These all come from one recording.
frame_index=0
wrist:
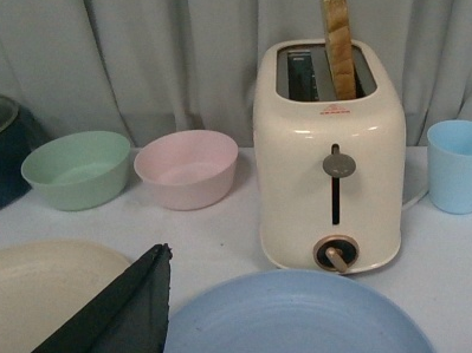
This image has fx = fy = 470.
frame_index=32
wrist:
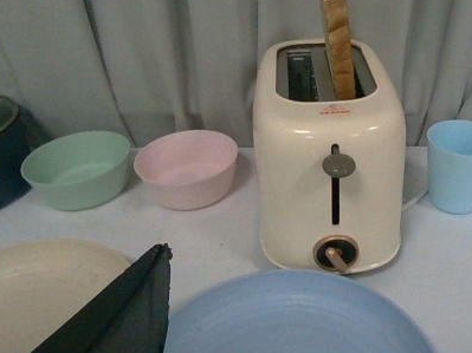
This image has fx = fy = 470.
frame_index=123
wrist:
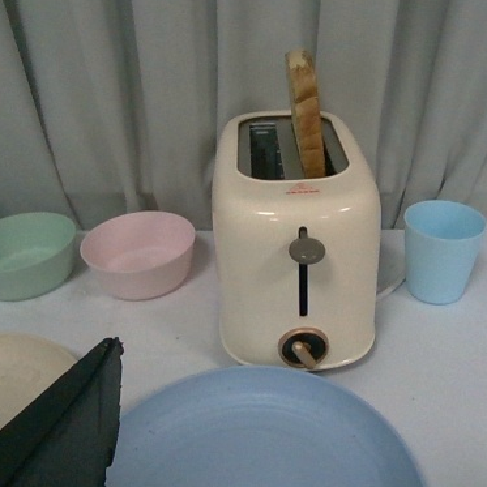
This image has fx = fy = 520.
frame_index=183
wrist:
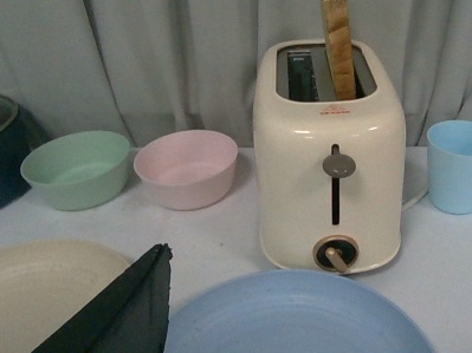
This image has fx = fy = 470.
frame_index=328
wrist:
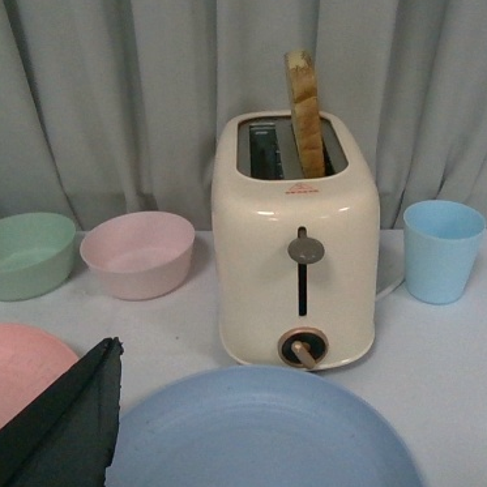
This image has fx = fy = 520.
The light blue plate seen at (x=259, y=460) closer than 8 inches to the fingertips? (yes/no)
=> No
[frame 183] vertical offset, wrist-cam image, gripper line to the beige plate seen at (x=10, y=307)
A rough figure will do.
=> Down by 10 inches
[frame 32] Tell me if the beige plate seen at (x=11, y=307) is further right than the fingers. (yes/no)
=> No
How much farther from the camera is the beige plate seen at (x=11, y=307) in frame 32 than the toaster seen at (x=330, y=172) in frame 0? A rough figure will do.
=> 2 inches
